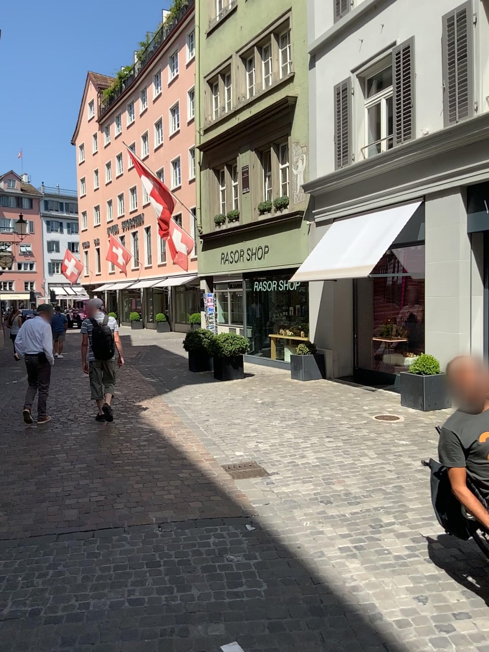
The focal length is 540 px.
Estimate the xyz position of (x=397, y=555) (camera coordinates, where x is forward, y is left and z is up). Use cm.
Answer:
(345, -97, -147)

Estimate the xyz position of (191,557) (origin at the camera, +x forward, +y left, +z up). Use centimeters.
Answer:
(343, 34, -148)

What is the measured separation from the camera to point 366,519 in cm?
400

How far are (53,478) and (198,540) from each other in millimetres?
1844

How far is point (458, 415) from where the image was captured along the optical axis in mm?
3168

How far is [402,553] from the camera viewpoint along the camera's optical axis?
3486 mm

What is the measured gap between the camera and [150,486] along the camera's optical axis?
4.72m

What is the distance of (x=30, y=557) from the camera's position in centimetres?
346

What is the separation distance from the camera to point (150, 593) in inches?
119

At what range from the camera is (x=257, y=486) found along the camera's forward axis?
469cm

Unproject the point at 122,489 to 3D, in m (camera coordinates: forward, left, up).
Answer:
(4.65, 1.06, -1.41)

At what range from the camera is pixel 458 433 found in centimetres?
310

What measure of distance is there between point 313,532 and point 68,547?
1658 mm

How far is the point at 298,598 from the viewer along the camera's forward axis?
9.75 feet
